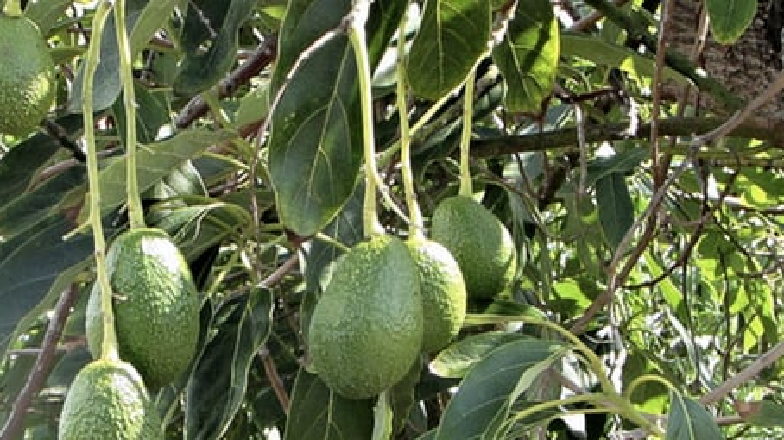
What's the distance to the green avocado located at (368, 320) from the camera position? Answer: 119 cm.
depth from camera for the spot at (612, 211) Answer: 191 cm.
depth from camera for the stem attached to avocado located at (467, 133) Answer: 135 cm.
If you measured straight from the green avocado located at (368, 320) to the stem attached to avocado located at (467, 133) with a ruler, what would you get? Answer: 21 cm.
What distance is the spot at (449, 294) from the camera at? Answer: 125 cm.
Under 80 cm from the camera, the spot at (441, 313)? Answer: No.
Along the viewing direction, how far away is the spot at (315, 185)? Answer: 133 cm.
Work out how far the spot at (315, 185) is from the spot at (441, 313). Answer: 13 cm.
